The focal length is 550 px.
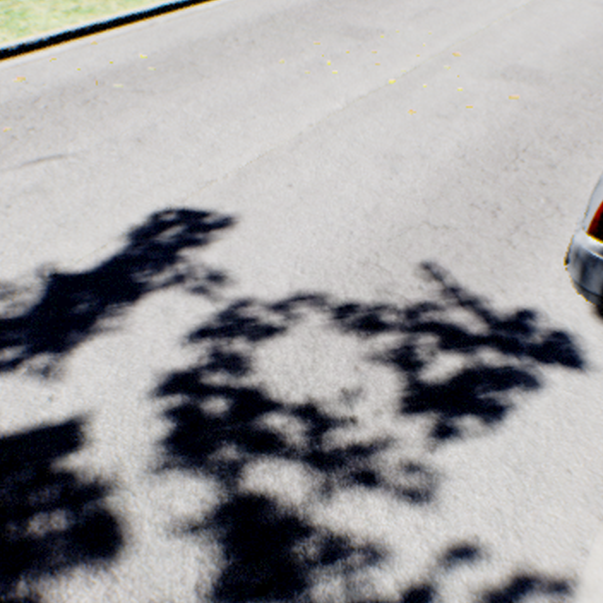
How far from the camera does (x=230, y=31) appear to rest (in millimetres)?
8951

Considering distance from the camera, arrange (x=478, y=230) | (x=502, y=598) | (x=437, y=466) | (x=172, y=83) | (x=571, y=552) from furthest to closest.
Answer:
(x=172, y=83)
(x=478, y=230)
(x=437, y=466)
(x=571, y=552)
(x=502, y=598)

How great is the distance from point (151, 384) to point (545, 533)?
2.45 metres

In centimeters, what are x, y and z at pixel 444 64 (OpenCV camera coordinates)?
(206, -334, 806)

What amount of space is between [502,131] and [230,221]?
11.6ft

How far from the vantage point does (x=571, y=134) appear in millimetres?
6388

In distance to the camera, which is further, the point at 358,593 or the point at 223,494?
the point at 223,494

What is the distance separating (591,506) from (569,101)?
19.5 ft

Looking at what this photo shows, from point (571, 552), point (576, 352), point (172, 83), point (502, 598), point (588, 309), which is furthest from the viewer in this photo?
point (172, 83)

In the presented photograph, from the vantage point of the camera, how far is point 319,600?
2.47 metres

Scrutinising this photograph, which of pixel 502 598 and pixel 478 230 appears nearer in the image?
pixel 502 598

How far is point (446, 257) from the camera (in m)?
4.54

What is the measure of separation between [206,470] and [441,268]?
2.50 meters

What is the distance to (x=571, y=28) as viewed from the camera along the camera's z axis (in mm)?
9563

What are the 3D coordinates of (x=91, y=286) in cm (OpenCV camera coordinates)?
(-155, -9, 420)

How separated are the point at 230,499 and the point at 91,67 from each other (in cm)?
671

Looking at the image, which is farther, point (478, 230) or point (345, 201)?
point (345, 201)

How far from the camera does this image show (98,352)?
369cm

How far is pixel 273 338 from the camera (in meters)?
3.80

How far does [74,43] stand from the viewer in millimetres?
8379

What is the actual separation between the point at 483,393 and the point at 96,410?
2.41 m

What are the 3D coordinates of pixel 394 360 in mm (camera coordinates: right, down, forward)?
(637, 410, 3647)

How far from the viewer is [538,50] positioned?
8621 mm
